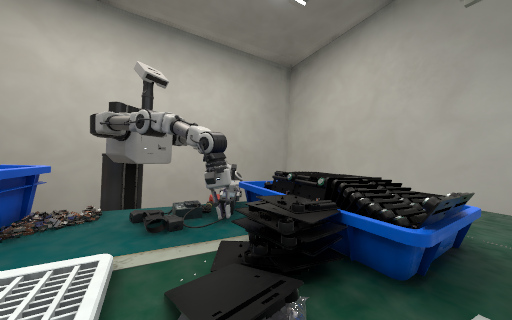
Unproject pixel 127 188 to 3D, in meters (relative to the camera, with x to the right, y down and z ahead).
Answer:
(-0.802, 0.178, 1.144)

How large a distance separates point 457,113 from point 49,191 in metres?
3.989

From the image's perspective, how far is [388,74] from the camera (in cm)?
196.4

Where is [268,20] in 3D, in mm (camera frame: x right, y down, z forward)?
(158, -1764, 2317)

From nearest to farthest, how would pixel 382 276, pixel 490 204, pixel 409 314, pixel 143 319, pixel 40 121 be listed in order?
pixel 143 319, pixel 409 314, pixel 382 276, pixel 490 204, pixel 40 121

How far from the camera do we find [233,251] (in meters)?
0.367

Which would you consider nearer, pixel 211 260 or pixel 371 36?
pixel 211 260

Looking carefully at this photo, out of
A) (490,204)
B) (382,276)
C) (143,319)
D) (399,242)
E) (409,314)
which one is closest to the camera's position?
(143,319)

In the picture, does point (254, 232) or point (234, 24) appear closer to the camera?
point (254, 232)

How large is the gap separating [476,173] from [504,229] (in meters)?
1.186

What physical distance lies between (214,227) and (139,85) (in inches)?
101.70

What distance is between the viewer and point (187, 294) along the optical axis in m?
0.230

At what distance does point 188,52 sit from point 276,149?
2038 millimetres

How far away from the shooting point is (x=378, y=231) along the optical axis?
0.958 feet

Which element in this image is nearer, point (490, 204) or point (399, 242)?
point (399, 242)

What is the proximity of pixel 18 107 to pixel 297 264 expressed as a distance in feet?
9.973

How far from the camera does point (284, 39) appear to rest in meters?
2.666

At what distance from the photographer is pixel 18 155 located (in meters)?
1.882

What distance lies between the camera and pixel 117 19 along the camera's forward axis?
7.320 feet

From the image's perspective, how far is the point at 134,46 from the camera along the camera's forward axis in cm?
231.8

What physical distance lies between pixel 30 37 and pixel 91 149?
124.3 cm

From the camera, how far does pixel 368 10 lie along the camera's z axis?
209.5 cm

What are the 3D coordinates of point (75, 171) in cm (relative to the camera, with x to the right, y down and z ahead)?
(-205.8, 13.1, 208.9)
